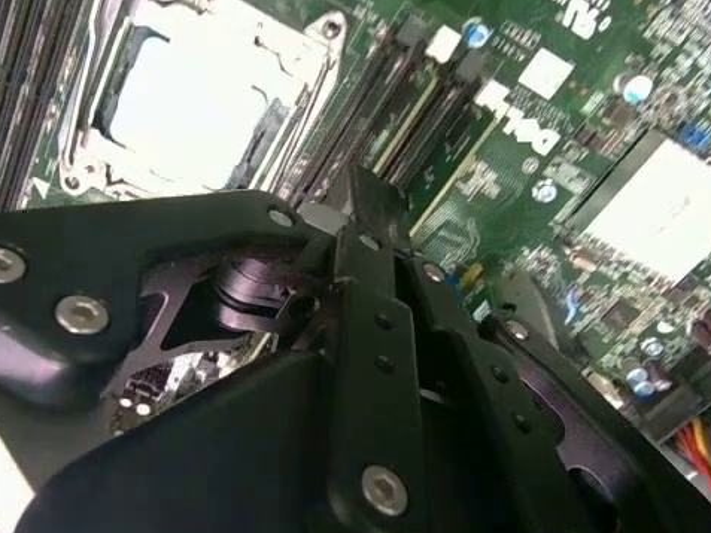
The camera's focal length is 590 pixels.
Give the depth of the black linkage at (x=356, y=387) relative to the camera. Reply in plain English.
The depth is 8.0 centimetres.

Give the depth of the point at (x=105, y=218) relative to the camera. Reply in plain English.
The depth is 8.9 centimetres.

Give the depth of the point at (x=15, y=155) relative to the camera. Reply in plain English.
The depth is 20.2 centimetres.

Give the depth of the point at (x=553, y=96) relative to the camera. Reply in plain English.
The depth is 19.3 centimetres.

